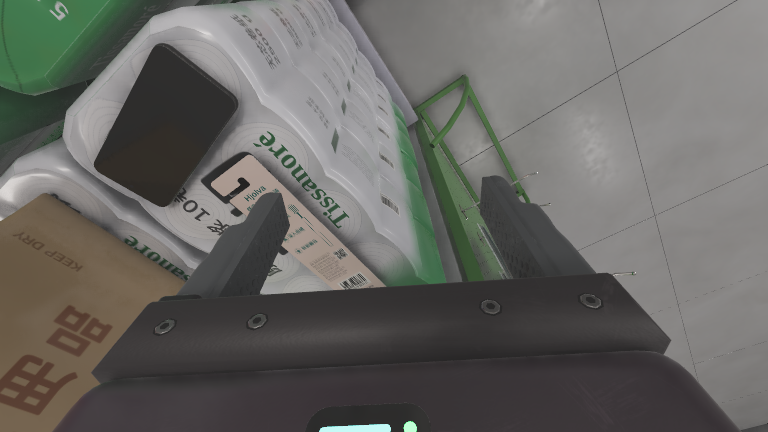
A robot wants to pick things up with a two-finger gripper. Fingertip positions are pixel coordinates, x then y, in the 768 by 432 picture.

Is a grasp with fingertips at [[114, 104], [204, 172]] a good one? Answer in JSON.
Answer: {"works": true}

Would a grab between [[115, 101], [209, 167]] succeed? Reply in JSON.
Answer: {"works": true}

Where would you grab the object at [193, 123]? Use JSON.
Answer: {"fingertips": [[115, 99], [212, 164]]}

